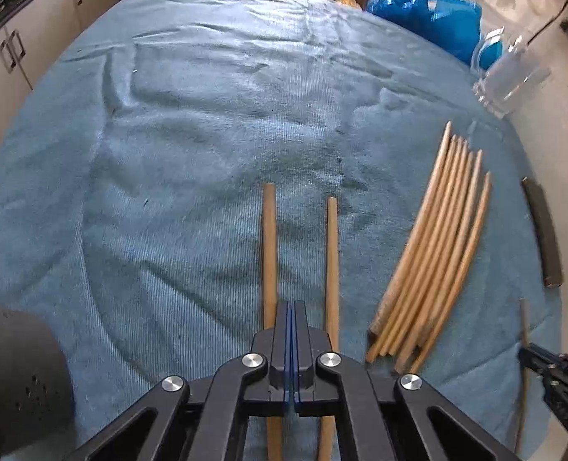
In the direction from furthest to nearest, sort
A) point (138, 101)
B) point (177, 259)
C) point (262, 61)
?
point (262, 61)
point (138, 101)
point (177, 259)

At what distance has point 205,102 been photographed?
16.3 centimetres

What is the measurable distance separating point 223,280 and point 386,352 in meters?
0.103

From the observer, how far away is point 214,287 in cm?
12.6

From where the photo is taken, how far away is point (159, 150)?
143mm

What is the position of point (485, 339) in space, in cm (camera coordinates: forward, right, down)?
(15.3, 17.1, 9.1)

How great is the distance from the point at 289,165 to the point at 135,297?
11.9 centimetres

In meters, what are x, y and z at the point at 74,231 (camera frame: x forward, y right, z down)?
(0.115, -0.125, -0.001)

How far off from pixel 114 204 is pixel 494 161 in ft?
1.276

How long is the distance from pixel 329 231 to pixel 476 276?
142mm

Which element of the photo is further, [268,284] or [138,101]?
[138,101]

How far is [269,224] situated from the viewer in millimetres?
142

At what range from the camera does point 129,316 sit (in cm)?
11.0

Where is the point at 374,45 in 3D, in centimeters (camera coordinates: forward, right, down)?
(25.2, 11.3, -23.9)

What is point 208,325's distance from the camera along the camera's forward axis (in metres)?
0.119

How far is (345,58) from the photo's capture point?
222mm

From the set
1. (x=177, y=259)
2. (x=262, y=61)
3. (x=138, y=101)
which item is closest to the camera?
(x=177, y=259)

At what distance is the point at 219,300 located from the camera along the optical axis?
0.124 meters

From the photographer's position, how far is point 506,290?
0.579ft

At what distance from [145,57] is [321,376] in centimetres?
26.6

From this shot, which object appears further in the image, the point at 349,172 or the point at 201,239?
the point at 349,172

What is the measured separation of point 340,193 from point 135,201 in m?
0.126
